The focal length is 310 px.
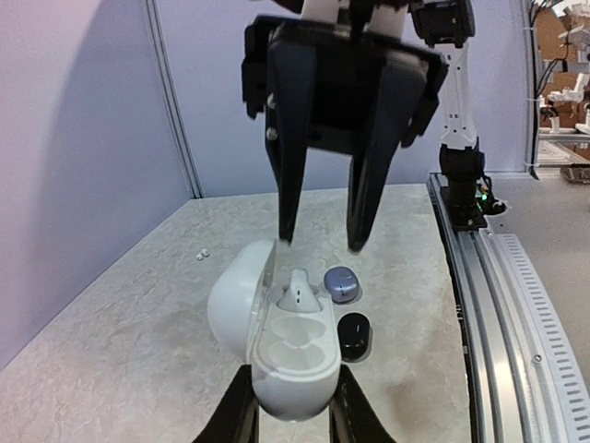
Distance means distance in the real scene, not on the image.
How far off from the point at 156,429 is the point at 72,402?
15.2 centimetres

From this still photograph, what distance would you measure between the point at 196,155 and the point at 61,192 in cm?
49.0

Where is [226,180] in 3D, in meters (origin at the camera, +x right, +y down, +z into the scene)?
(-0.212, -0.117, 0.985)

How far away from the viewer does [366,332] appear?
1.118ft

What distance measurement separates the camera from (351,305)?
16.38 inches

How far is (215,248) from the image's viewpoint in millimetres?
637

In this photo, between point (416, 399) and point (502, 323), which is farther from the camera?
point (502, 323)

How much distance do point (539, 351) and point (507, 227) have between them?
29.3 centimetres

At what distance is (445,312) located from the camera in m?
0.360

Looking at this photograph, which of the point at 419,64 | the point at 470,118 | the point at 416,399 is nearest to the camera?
the point at 419,64

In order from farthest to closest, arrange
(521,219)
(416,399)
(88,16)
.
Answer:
(88,16) > (521,219) > (416,399)

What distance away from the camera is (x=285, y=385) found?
0.068m

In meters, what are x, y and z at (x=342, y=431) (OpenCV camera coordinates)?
(0.012, 0.053, 0.064)

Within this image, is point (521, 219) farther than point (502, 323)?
Yes

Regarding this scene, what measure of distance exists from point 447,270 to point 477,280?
0.050 metres

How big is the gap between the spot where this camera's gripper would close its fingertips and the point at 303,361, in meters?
0.025

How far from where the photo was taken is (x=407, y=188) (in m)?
0.740

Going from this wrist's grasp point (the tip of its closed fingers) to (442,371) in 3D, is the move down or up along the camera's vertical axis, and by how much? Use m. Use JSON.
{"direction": "down", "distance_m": 0.114}

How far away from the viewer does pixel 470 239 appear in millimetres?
491

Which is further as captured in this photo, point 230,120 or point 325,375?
point 230,120

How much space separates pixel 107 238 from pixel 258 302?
0.725m

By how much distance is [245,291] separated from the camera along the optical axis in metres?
0.087

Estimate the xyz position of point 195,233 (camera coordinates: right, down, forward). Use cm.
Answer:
(-22.9, 4.0, 71.9)

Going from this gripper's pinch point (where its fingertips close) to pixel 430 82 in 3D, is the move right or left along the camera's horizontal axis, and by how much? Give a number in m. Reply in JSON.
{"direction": "right", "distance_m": 0.071}

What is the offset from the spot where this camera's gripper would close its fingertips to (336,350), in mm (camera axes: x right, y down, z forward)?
(12, -17, -14)

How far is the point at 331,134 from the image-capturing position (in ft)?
0.557

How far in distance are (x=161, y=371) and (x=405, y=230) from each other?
18.59 inches
